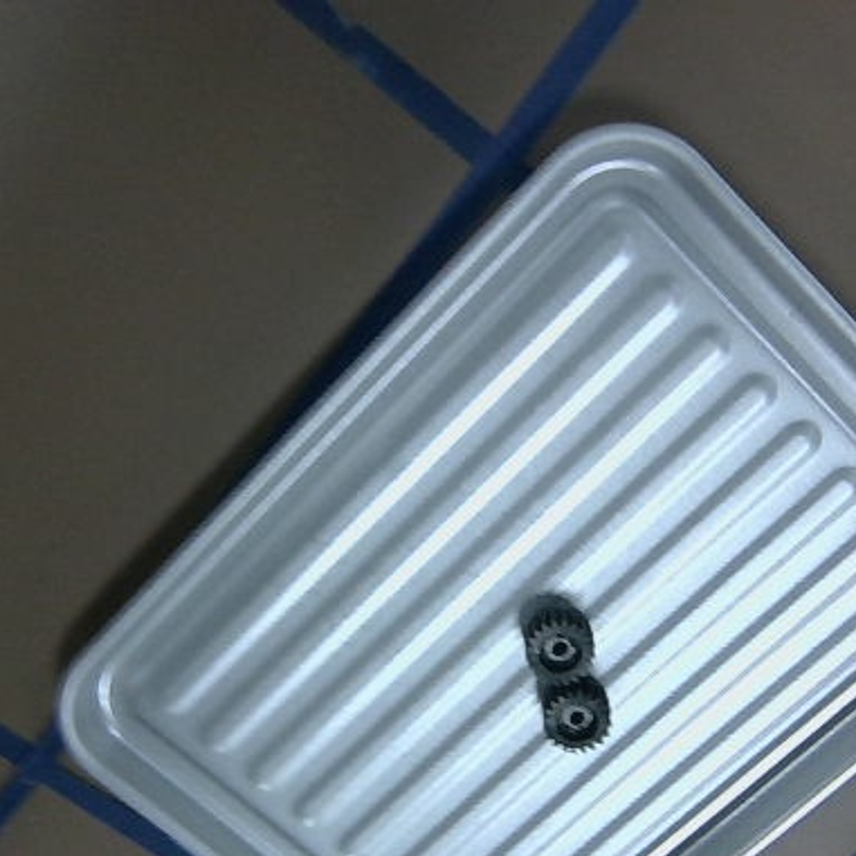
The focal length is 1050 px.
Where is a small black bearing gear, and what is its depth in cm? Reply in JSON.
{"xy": [578, 708], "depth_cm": 32.5}
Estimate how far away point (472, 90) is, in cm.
28.4
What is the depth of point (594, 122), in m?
0.28
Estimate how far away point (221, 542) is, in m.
0.32
